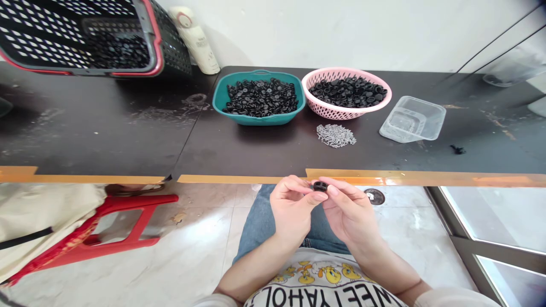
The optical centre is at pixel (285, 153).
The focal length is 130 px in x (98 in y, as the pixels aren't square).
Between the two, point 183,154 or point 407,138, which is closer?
point 183,154

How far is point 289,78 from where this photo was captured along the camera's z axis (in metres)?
0.37

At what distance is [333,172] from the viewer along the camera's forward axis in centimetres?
31.5

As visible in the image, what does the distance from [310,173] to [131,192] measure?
117.4 centimetres

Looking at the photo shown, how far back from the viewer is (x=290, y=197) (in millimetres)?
200

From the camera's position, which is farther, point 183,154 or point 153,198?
point 153,198

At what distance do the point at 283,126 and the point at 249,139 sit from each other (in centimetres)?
10.7

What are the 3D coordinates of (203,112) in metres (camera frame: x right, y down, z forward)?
(-0.242, -0.163, 0.400)

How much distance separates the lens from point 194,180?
293 mm

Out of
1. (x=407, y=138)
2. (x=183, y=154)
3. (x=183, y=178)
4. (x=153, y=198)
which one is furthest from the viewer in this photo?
(x=153, y=198)

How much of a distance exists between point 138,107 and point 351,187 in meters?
0.63

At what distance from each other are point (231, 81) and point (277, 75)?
126mm

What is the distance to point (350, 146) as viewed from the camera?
357mm

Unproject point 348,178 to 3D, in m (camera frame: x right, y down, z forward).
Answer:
(0.145, 0.074, 0.309)

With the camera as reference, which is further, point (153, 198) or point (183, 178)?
point (153, 198)

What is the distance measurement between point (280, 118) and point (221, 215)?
100.6 centimetres

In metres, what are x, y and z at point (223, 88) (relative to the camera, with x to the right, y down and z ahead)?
(-0.160, -0.226, 0.353)

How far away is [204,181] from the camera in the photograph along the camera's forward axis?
0.962ft

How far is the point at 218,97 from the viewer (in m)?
0.33

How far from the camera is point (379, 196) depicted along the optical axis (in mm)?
1056

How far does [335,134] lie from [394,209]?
1.18 meters

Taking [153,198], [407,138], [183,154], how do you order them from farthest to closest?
[153,198]
[407,138]
[183,154]

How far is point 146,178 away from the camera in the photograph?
296mm
